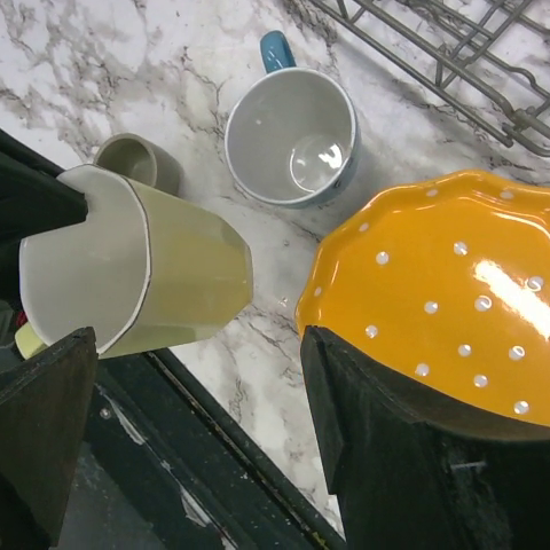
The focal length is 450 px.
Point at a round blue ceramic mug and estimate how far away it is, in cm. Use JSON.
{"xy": [292, 134], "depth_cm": 34.5}
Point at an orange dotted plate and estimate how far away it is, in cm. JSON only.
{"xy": [450, 280], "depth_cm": 28.9}
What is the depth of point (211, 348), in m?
0.413
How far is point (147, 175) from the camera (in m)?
0.420
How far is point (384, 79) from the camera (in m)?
0.343
